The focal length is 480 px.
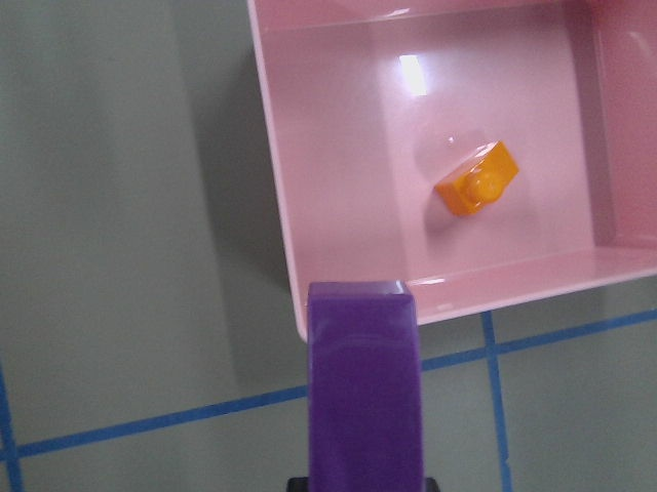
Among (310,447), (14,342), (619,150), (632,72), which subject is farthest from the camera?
(619,150)

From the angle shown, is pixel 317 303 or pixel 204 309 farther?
pixel 204 309

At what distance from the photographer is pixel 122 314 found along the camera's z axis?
376 millimetres

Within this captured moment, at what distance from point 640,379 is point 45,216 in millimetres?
543

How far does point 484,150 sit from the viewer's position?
0.413 m

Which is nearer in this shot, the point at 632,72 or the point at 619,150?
the point at 632,72

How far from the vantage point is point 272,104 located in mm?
388

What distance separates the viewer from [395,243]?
1.343 feet

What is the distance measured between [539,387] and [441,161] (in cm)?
22.6

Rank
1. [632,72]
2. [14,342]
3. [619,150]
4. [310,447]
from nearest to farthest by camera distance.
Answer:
[310,447] < [14,342] < [632,72] < [619,150]

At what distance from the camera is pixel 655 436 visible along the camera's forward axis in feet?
1.510

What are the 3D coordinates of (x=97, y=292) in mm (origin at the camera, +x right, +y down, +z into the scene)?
(-181, 34, 372)

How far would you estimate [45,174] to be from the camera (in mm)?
363

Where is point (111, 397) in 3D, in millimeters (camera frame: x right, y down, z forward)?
(-172, 117, 377)

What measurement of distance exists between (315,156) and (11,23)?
9.80 inches

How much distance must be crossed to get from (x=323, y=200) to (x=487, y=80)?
17.9 cm

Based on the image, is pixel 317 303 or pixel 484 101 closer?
pixel 317 303

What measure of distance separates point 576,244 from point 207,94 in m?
0.350

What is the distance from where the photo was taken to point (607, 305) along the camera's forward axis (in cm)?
44.7

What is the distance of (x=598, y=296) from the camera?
0.445 metres

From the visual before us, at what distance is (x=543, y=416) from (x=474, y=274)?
15.2 centimetres

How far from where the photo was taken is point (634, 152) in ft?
1.355

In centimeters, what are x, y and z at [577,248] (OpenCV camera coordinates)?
(22.8, 0.0, 43.9)
